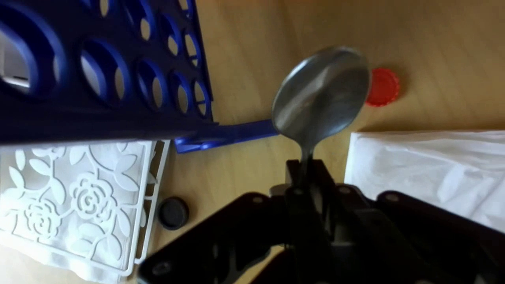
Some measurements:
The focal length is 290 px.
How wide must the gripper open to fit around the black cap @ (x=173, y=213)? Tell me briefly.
Close to 0.032 meters.
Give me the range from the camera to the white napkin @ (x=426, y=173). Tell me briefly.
0.235 meters or so.
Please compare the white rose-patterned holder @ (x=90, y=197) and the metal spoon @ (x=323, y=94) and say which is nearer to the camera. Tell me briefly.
Going with the metal spoon.
